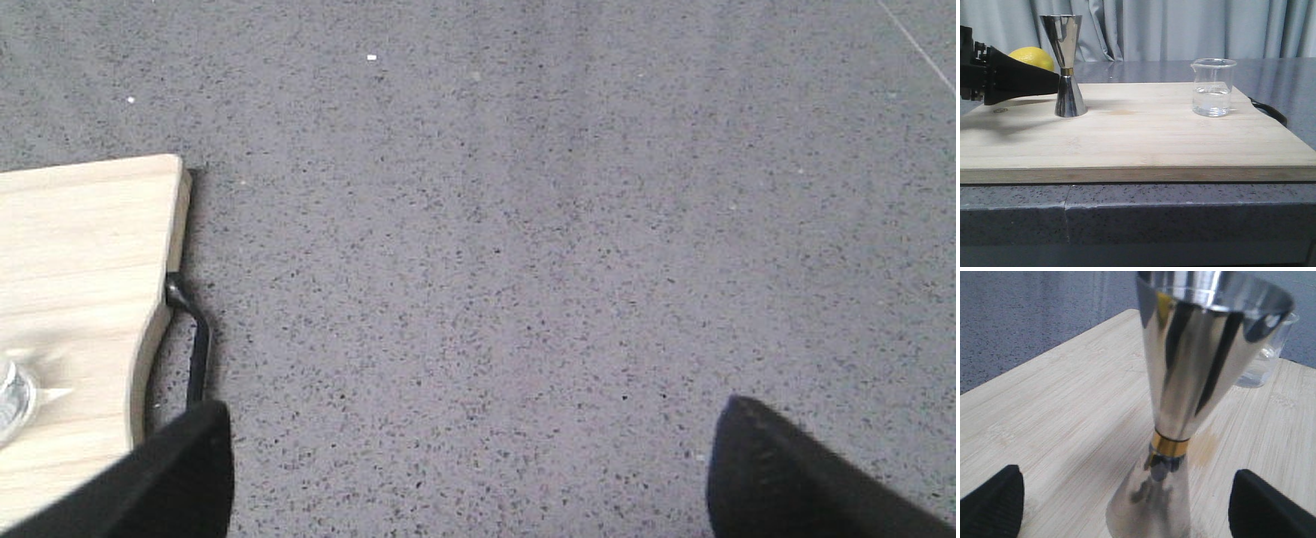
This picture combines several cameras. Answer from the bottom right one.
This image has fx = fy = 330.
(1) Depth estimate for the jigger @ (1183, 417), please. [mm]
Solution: Estimated at 116 millimetres.
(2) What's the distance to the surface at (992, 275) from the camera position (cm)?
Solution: Roughly 46.0 centimetres.
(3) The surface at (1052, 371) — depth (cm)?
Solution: It's 25.7 centimetres away.
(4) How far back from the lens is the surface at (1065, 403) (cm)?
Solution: About 22.6 centimetres.
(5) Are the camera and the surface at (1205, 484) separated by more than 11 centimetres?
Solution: Yes
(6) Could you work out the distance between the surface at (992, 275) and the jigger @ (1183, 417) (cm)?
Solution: Close to 44.7 centimetres.
